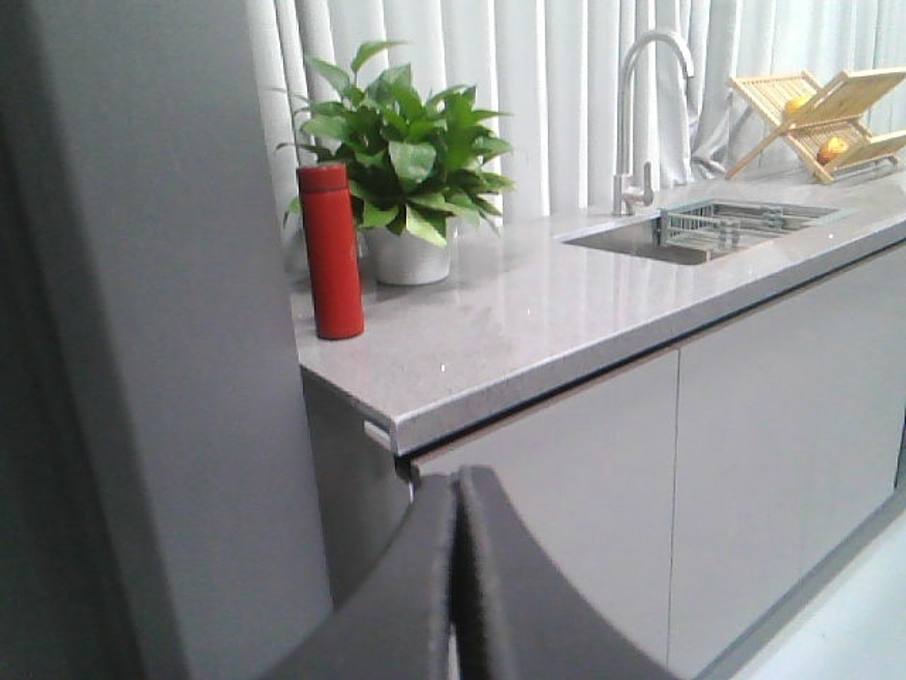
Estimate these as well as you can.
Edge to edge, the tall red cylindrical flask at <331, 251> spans 0.06 meters.
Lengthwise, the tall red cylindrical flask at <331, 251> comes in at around 0.24 meters.
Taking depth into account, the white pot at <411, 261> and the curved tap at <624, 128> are 0.85 meters apart.
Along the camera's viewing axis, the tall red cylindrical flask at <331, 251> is 0.91 meters out.
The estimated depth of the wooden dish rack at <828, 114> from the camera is 1.93 meters.
